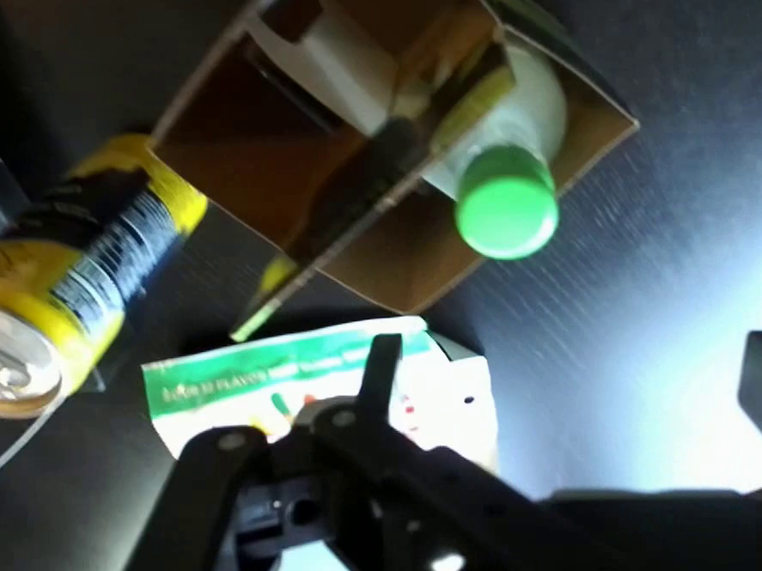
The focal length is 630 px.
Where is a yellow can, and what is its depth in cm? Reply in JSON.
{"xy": [33, 312], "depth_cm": 21.0}
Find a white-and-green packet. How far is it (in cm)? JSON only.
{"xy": [291, 379], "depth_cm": 39.5}
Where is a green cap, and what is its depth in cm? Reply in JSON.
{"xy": [506, 204], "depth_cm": 16.0}
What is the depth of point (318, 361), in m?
0.392
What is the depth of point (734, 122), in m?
0.322
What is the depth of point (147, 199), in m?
0.281
